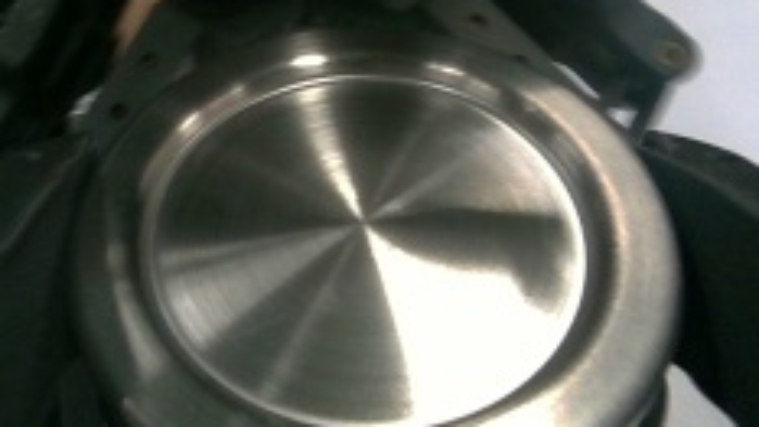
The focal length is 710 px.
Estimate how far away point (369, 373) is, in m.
0.074
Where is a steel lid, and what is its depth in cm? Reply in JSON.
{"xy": [379, 272], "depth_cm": 8.1}
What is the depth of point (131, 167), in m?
0.089
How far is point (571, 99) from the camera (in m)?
0.092
